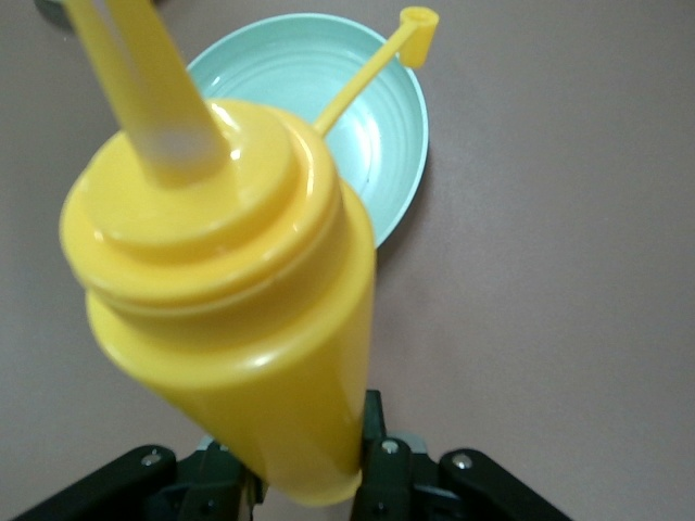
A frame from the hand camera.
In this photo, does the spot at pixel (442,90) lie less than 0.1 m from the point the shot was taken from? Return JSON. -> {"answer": false}
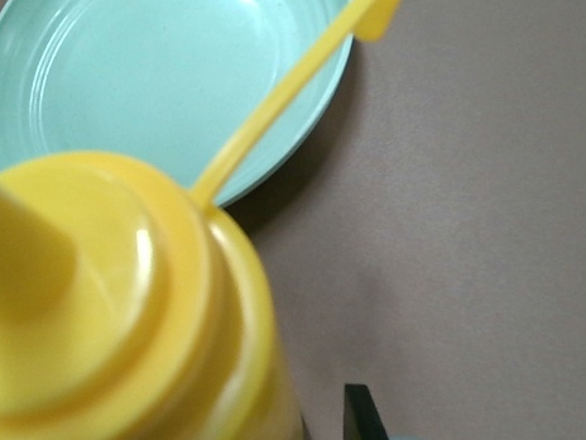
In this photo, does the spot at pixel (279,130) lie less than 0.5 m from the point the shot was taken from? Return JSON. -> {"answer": true}
